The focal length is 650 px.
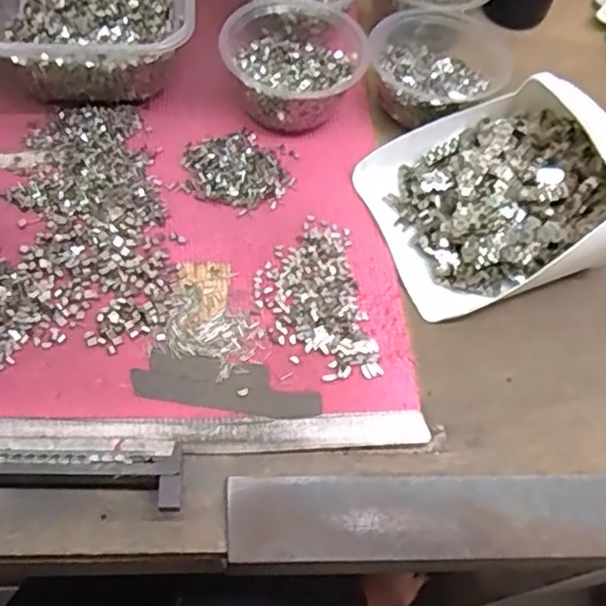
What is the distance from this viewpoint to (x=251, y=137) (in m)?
0.52

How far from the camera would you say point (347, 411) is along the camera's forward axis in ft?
1.38

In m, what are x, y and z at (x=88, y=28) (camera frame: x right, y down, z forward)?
(-0.190, -0.243, 0.556)

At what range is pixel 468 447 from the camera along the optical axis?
1.411 ft

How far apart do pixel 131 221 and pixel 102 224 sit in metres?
0.02

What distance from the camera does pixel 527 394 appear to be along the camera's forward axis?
455 mm

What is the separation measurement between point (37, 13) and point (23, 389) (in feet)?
1.11

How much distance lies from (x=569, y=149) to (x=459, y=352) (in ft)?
0.59

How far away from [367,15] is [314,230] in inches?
10.85

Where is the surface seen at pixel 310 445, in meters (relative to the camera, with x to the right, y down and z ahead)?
(0.004, 0.090, 0.412)

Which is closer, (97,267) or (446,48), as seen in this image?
(97,267)

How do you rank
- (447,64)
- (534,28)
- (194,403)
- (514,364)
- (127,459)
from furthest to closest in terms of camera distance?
(534,28)
(447,64)
(514,364)
(194,403)
(127,459)

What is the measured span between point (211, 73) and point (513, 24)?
318 millimetres

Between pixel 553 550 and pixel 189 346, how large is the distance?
0.26 m

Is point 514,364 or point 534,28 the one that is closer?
point 514,364

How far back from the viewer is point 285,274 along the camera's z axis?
18.34 inches

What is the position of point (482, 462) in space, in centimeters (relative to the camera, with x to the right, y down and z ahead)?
(11.5, 10.2, 42.6)

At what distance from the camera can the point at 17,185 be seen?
0.48 metres

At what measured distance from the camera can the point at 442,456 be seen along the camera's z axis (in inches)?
16.70

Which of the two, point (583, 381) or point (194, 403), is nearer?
point (194, 403)

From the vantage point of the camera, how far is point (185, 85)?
21.37 inches

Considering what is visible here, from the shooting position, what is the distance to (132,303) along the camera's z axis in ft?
1.43

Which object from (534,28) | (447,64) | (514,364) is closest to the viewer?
(514,364)
